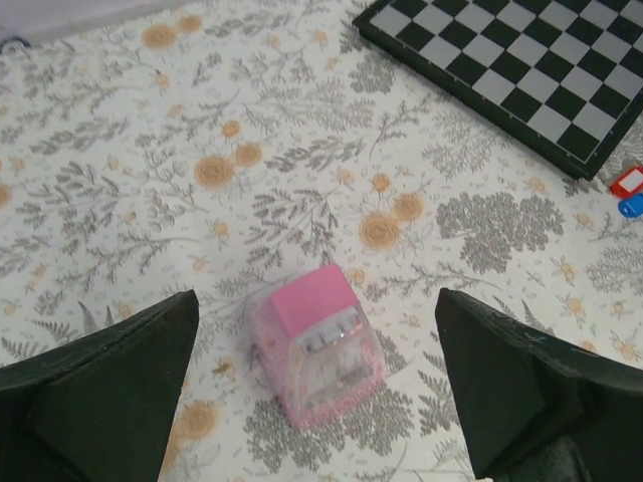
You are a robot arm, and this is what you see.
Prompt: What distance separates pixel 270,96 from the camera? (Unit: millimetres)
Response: 489 mm

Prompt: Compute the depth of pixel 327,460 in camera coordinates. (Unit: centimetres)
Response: 35.6 cm

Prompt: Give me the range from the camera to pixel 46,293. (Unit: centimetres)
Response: 40.3 cm

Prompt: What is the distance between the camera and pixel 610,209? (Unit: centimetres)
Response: 44.6 cm

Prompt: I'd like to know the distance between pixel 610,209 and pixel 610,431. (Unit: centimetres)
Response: 46.9 cm

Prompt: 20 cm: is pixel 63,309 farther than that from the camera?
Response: yes

